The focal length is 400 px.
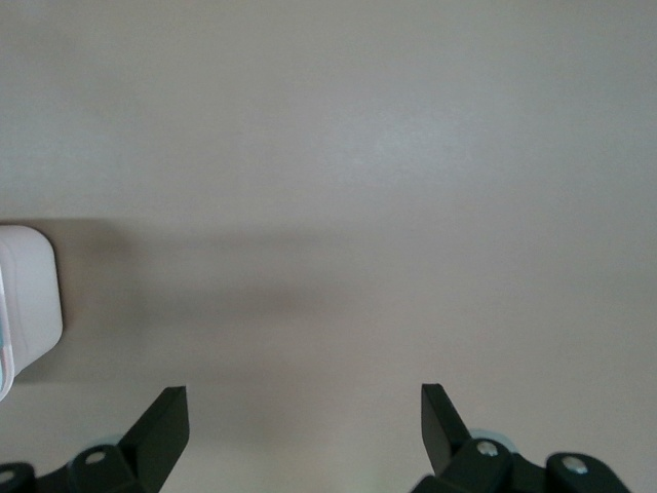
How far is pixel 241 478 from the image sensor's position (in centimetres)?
64.5

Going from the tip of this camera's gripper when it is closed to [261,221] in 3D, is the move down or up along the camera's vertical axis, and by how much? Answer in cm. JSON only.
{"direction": "up", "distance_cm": 9.9}

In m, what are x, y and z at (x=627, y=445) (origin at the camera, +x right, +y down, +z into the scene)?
(0.470, 0.312, 0.624)

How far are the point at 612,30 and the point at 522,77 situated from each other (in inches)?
5.07

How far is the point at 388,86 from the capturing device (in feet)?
1.78

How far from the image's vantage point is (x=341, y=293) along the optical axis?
0.59 meters

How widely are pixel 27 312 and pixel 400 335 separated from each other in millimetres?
508

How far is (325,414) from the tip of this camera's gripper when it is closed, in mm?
503

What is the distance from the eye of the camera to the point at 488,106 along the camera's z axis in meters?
0.55

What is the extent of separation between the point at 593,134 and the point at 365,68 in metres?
0.33

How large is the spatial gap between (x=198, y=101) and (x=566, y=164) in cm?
52.3

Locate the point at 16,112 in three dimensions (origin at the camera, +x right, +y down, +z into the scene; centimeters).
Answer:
(-44.3, -19.1, 55.6)

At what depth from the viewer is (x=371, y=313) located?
596 millimetres

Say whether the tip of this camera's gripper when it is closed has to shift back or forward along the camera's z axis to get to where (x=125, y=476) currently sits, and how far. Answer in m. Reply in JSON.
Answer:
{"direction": "back", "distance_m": 0.074}

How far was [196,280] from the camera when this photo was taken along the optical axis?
0.59 m

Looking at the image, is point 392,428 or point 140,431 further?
point 392,428

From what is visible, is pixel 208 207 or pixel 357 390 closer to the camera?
pixel 208 207

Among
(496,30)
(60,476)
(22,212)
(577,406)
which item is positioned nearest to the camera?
(60,476)

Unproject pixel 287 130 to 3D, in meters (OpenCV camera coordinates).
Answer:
(-0.060, -0.164, 0.554)

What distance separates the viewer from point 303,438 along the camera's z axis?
2.073 feet

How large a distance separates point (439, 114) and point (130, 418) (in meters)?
0.66

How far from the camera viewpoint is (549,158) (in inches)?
21.83

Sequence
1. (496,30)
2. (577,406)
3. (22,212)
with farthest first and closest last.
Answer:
(577,406)
(22,212)
(496,30)

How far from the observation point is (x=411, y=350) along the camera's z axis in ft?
1.99

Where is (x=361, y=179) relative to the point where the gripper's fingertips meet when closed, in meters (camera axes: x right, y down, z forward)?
(0.054, -0.157, 0.400)

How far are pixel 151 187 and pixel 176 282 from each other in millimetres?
144
